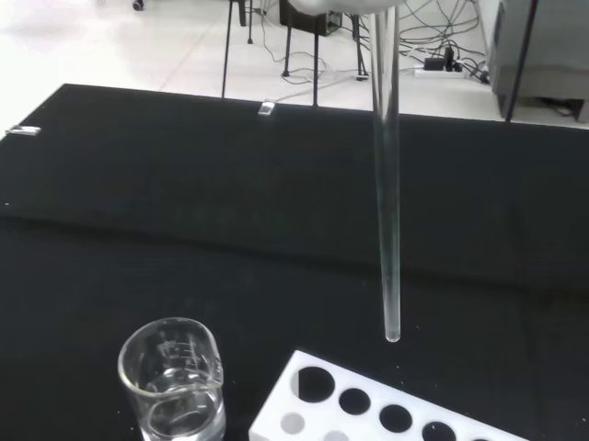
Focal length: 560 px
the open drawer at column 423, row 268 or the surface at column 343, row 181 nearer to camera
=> no open drawer visible
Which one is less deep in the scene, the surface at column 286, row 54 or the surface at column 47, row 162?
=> the surface at column 47, row 162
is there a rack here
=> yes
